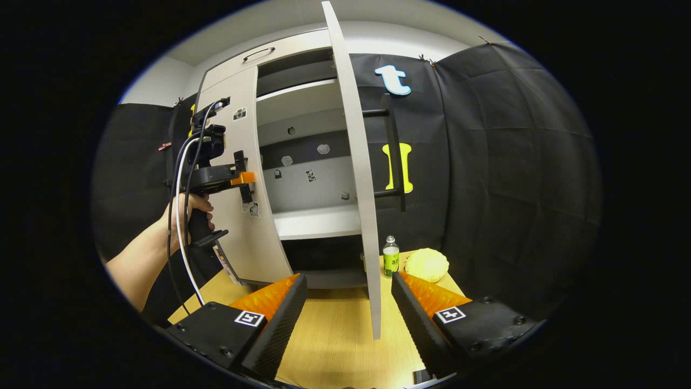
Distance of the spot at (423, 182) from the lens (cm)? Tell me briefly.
Close to 91.0cm.
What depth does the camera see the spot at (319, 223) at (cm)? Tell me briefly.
The camera is 53.1cm from the spot at (319, 223).
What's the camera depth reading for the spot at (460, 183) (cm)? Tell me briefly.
Estimated at 83.8cm.
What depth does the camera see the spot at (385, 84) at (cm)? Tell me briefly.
Somewhere near 78.6cm.
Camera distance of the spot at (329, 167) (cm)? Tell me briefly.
68.8cm, roughly.
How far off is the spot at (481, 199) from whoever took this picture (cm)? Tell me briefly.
Somewhere near 70.8cm.
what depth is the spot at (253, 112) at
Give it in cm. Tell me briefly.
The spot at (253, 112) sits about 35.4cm away.
